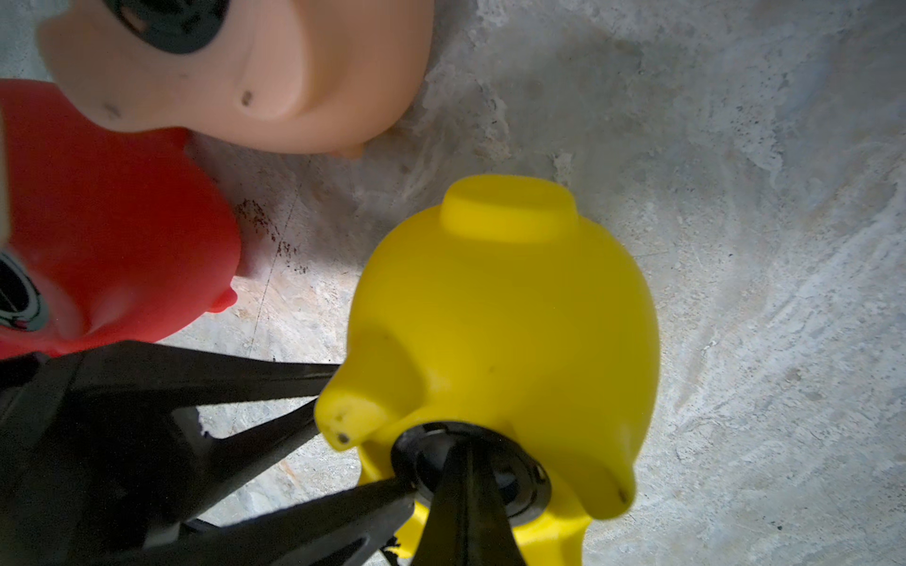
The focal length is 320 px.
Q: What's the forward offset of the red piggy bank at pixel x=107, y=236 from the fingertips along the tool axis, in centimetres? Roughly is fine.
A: approx. 6 centimetres
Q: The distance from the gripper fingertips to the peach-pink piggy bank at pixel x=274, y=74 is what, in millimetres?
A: approx. 106 millimetres
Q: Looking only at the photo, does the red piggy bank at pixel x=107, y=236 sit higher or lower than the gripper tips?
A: higher
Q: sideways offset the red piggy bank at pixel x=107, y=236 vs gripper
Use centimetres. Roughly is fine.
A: left 14 centimetres
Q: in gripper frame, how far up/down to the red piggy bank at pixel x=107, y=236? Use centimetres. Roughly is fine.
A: up 5 centimetres
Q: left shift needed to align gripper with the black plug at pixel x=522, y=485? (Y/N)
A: N
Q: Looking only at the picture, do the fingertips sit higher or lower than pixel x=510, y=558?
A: higher
